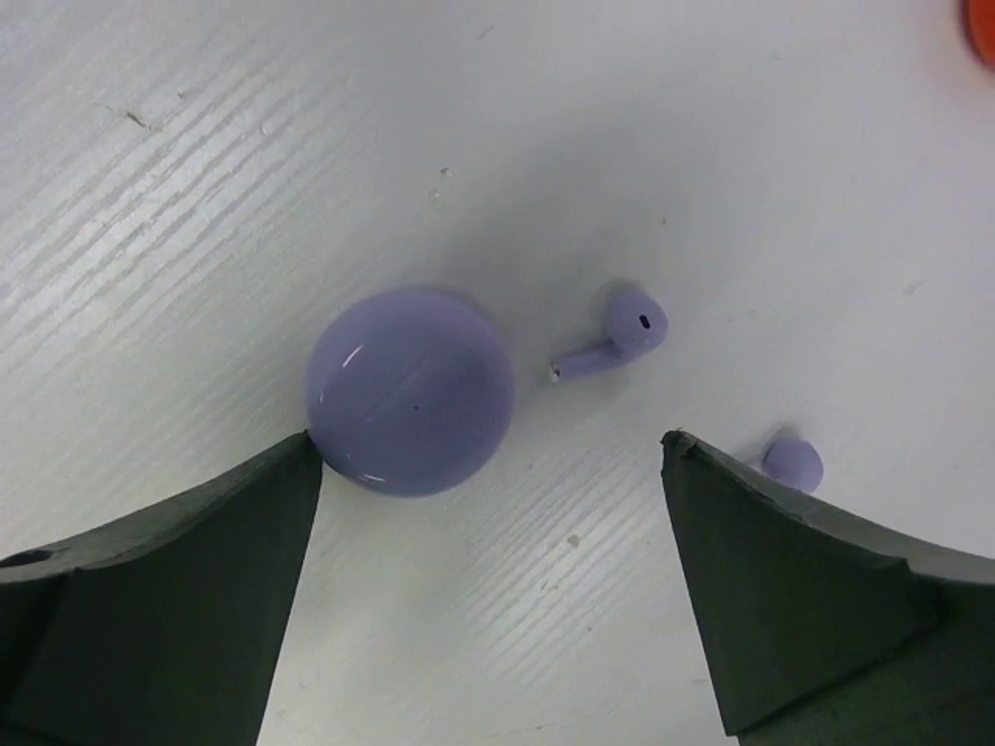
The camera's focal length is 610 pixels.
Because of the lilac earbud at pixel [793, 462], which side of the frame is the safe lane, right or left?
left

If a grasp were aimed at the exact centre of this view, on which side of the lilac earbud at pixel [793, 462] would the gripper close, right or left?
left

